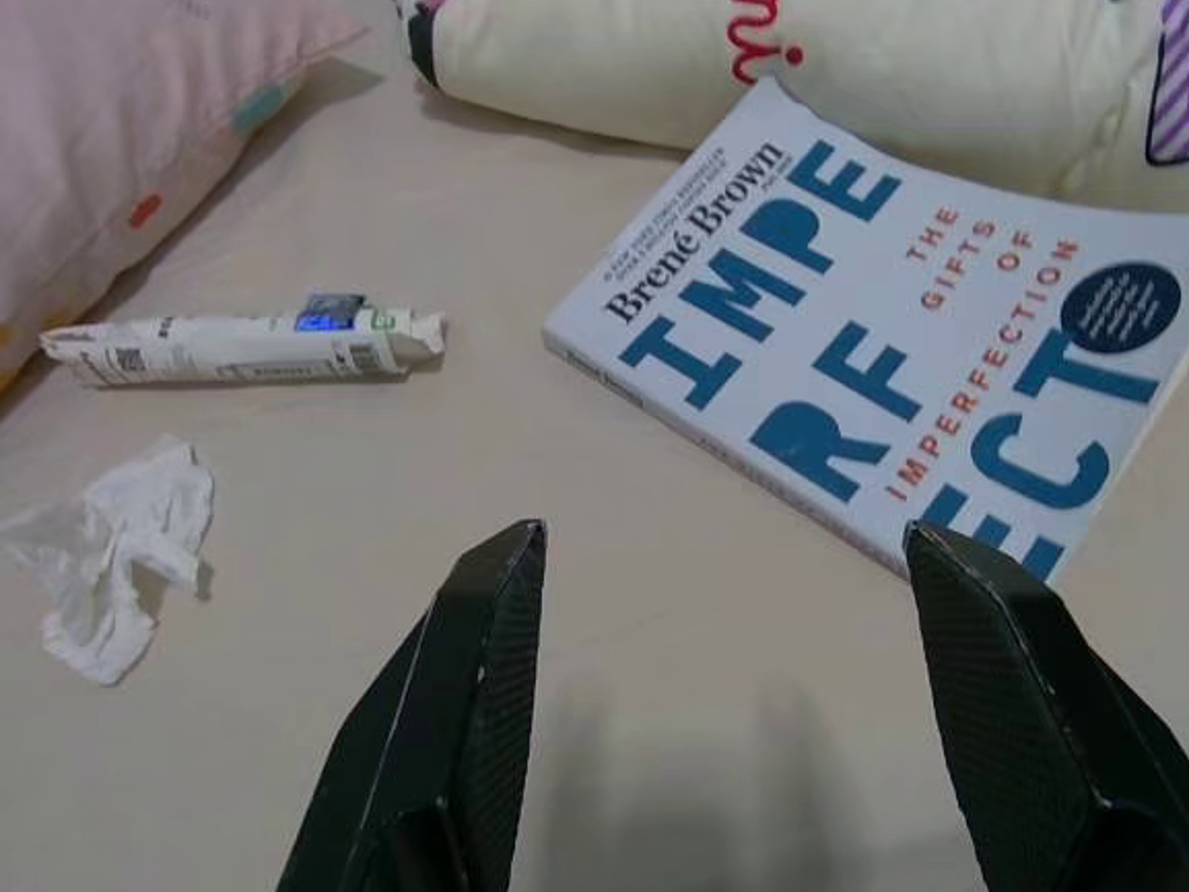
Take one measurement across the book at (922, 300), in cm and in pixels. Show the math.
Actual size ≈ 19.6 cm
Opposite edges: (690, 155), (1143, 438)
Size in the image = √((1143 − 690)² + (438 − 155)²) = 534 px
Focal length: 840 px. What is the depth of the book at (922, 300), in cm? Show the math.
Distance = focal length × actual size / size in the image = 840 × 19.6 / 534 = 30.8 cm
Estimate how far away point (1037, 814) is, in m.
0.075
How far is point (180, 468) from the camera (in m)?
0.293
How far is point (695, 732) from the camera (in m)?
0.238
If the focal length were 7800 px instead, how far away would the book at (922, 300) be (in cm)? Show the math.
Distance = focal length × actual size / size in the image = 7800 × 19.6 / 534 = 286.3 cm
